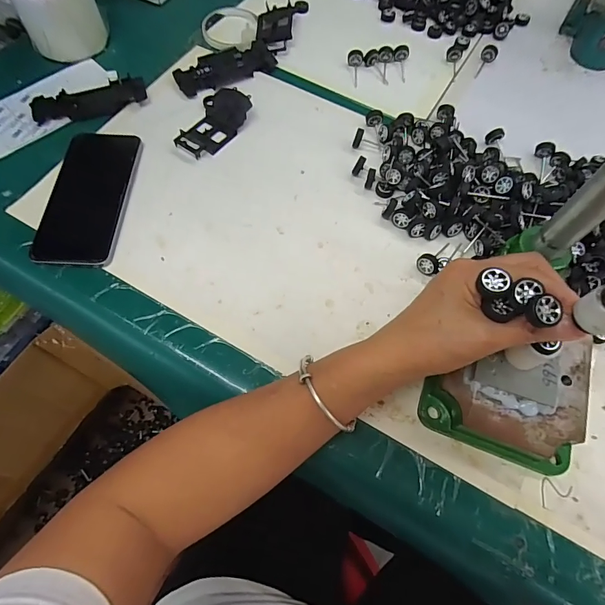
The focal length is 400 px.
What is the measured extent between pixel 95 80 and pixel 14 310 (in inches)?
17.42

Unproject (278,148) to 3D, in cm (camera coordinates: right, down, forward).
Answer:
(-2.7, -17.2, 44.5)

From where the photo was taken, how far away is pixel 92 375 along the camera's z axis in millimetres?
821

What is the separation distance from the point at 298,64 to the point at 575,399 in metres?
0.477

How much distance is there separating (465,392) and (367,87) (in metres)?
0.386

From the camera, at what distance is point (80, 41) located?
47.9 centimetres

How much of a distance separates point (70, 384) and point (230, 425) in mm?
673

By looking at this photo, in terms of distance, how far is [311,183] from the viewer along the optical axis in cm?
42.6

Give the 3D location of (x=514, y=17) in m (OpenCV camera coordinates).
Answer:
(0.298, -0.400, 0.558)

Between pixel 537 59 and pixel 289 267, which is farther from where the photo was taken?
pixel 537 59

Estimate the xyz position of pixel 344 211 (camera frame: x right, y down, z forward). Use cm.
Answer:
(4.3, -9.4, 41.2)

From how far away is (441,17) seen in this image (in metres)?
0.546

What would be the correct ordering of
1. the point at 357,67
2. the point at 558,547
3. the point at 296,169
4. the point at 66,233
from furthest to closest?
the point at 357,67, the point at 296,169, the point at 66,233, the point at 558,547

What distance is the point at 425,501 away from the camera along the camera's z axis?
300 millimetres

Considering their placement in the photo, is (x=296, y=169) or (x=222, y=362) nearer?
(x=222, y=362)

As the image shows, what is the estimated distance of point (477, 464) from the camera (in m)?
0.311

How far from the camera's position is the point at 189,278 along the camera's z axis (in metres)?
0.370

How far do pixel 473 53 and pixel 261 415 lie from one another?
0.540 meters

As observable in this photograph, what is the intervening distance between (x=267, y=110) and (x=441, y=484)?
0.422m

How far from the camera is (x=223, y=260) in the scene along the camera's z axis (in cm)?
38.1

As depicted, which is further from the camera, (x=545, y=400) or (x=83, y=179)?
(x=83, y=179)

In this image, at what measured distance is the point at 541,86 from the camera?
50.0cm

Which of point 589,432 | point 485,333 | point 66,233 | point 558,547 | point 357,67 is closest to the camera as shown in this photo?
point 485,333
